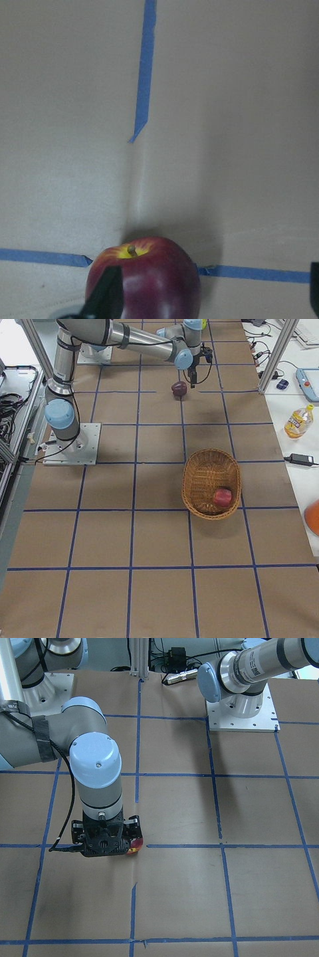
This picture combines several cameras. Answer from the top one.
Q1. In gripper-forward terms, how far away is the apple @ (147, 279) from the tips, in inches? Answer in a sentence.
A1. The gripper's remaining advance to be level with the apple @ (147, 279) is 1.3 inches.

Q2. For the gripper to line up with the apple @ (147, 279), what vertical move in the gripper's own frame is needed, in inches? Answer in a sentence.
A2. In the gripper frame, the vertical correction needed to align with the apple @ (147, 279) is 0.9 inches down.

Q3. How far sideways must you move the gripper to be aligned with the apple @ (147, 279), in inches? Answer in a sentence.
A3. To line the gripper up with the apple @ (147, 279), it needs to move 1.6 inches left.

